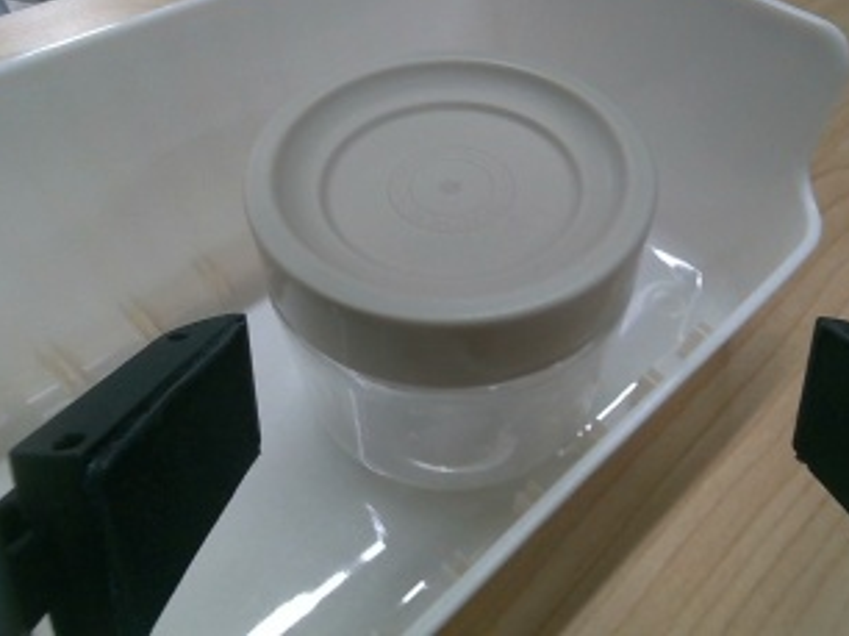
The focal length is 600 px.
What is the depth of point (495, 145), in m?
0.13
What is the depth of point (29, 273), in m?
0.16
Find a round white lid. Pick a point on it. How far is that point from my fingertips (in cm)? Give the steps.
Where the fingertips would meet: pixel (526, 343), depth ≈ 11.4 cm
Round white lid: pixel (450, 193), depth ≈ 11.8 cm
Forward = object depth - fingertip depth = 11.8 - 11.4 = 0.4 cm
Right of the fingertips ≈ -1.4 cm
Down from the fingertips ≈ -2.9 cm
Distance = sqrt(forward^2 + right^2 + down^2) = sqrt(0.4^2 + (-1.4)^2 + (-2.9)^2) = 3.2 cm
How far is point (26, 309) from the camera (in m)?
0.16
